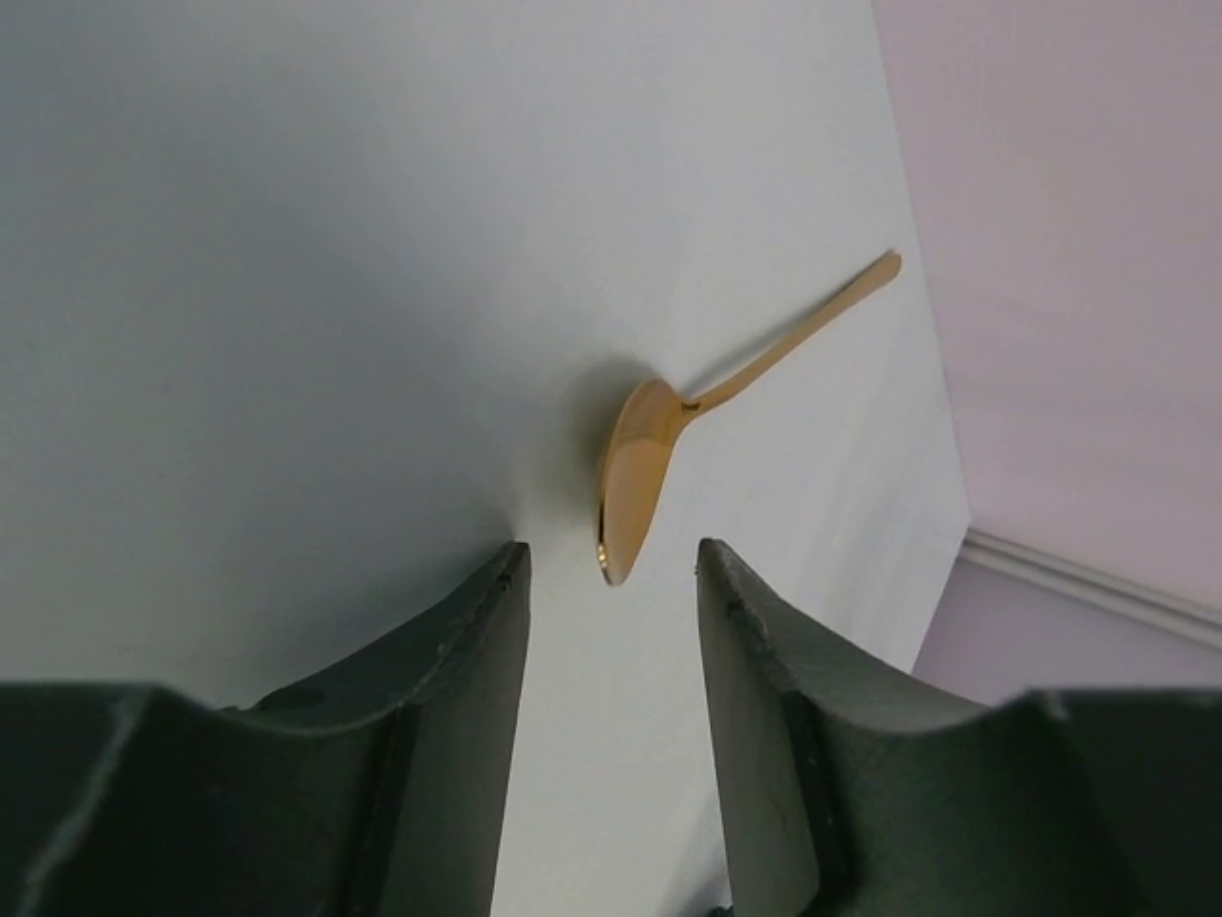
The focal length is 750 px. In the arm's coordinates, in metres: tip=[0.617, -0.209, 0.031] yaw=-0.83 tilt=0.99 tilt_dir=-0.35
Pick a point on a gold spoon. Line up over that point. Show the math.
Gold spoon: pixel (655, 415)
Spot straight below the gripper: (562, 534)
Gap right in the image ≈ 0.027 m
Gap up in the image ≈ 0.018 m
Image right, in the arm's axes = (cos(yaw), sin(yaw)) = (cos(-0.83), sin(-0.83)) = (0.675, -0.738)
Image up, in the arm's axes = (-sin(yaw), cos(yaw)) = (0.738, 0.675)
Move = gap right × image right + gap up × image up = 0.027 × (0.675, -0.738) + 0.018 × (0.738, 0.675) = (0.032, -0.008) m
Target = tip + move = (0.617, -0.209) + (0.032, -0.008) = (0.649, -0.217) m
Distance to move = √(0.032² + (-0.008)²) = 0.033 m
Already lined up (within 0.02 m)? 0.033 ≥ 0.02, so no
